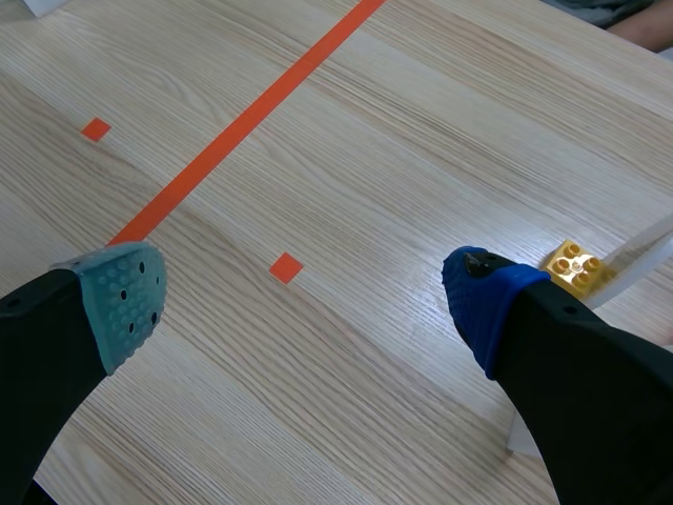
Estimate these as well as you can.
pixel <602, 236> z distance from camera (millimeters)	332
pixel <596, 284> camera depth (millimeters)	284
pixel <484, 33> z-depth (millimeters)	416
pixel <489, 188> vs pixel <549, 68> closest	pixel <489, 188>
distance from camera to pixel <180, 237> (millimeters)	325
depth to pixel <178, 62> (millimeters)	394
